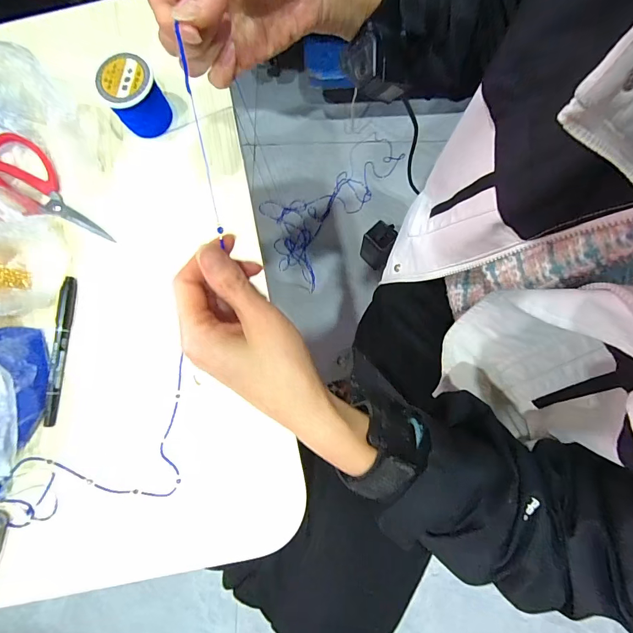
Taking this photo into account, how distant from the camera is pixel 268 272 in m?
0.87

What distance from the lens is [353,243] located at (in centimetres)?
88.2

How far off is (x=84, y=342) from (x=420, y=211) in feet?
1.18

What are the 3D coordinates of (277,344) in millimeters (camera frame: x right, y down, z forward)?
(-21, 15, 205)

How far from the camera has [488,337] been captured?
1.034 feet

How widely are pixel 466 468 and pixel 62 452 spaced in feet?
1.13

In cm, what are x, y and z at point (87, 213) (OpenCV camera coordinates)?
(-23.2, -10.5, 38.2)

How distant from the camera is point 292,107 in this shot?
93.0 cm

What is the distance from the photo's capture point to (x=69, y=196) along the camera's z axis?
15.05 inches

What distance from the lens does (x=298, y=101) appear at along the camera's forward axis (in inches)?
36.44

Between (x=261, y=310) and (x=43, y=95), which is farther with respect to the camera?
(x=43, y=95)

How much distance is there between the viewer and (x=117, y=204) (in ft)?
1.26

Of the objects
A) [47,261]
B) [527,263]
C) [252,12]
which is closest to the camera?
[252,12]

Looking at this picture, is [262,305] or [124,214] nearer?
[262,305]

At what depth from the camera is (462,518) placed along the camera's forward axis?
240 millimetres

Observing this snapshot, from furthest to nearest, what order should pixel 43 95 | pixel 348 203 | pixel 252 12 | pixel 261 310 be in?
pixel 348 203 > pixel 43 95 > pixel 252 12 > pixel 261 310

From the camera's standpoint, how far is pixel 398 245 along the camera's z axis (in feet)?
1.48

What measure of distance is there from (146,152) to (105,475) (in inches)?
12.47

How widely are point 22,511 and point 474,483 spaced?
0.38 metres

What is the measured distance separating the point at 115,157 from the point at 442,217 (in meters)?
0.34

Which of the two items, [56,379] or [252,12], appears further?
[56,379]

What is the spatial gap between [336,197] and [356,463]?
77.6 centimetres

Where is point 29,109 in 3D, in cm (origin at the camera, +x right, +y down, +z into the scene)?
(-27.4, -19.8, 36.2)
